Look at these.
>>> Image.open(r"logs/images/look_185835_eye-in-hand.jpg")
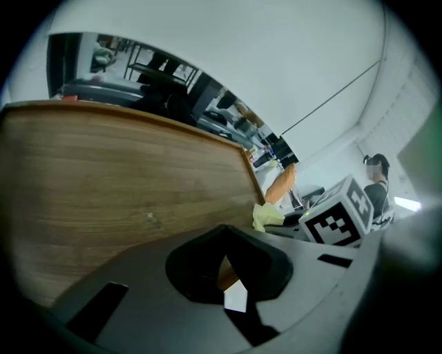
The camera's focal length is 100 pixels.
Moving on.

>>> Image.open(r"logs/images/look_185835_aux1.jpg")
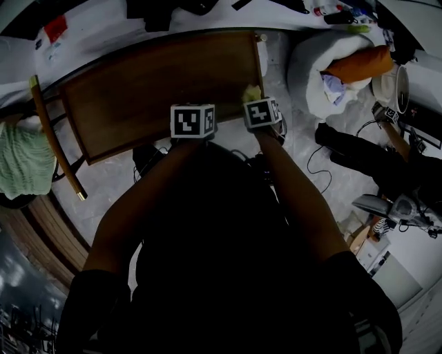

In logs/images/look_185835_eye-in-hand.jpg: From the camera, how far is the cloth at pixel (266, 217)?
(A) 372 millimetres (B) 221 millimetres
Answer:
B
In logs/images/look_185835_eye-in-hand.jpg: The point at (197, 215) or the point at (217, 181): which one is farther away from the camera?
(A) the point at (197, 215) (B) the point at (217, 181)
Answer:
B
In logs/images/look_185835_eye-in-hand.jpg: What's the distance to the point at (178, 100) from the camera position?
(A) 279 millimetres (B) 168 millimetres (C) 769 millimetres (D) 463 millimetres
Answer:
D
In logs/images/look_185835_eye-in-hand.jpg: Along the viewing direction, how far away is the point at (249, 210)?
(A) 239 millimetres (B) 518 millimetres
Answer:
A
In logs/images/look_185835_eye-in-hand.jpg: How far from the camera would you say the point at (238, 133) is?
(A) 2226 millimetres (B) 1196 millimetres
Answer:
B
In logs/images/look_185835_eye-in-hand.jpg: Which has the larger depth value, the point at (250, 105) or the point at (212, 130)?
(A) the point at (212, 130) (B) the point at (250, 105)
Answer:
A
